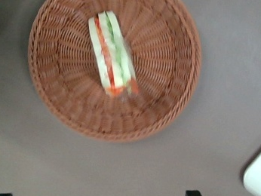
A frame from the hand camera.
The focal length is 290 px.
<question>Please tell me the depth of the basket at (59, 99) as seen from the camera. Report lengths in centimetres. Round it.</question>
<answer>54 cm</answer>
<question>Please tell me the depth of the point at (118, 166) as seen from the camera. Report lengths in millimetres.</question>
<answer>615 mm</answer>
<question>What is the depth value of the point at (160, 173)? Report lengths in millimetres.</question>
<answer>614 mm</answer>
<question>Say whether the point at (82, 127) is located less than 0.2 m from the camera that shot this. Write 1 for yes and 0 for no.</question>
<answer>0</answer>
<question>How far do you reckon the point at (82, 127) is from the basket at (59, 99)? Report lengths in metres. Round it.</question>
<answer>0.07 m</answer>
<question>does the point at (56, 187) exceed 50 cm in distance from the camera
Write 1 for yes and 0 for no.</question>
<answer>1</answer>
